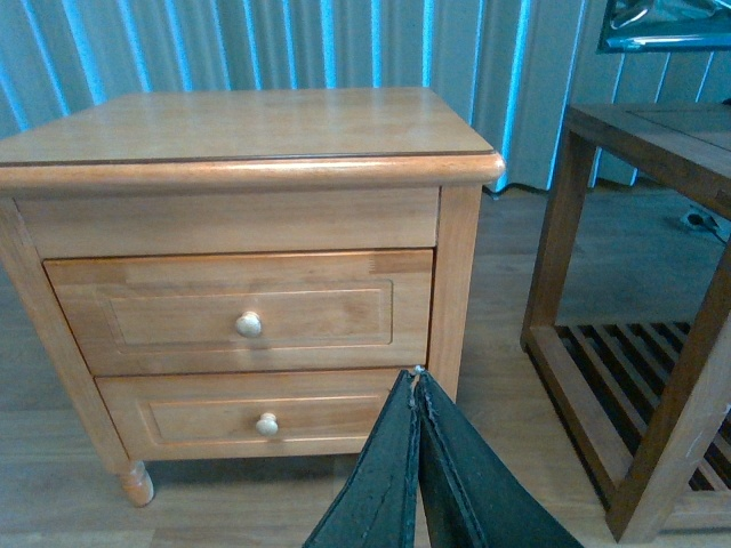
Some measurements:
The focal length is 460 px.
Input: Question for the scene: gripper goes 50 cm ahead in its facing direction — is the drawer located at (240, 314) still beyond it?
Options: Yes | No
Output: No
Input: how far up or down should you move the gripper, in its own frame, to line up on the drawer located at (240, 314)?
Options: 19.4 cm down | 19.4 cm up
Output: 19.4 cm down
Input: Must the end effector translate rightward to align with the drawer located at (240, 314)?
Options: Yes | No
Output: No
